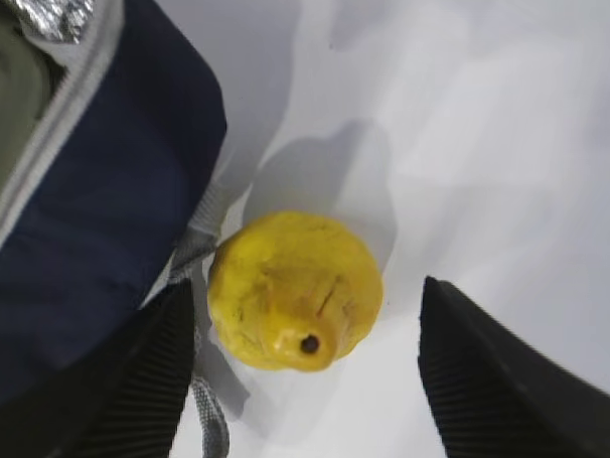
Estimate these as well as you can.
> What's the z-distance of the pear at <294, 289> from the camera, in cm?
19.6 cm
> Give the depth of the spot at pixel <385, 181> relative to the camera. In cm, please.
25.3 cm
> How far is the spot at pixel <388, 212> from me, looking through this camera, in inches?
10.0 in
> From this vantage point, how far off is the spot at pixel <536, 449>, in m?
0.066 m
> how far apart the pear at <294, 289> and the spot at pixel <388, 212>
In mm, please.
81 mm
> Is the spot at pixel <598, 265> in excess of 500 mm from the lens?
no
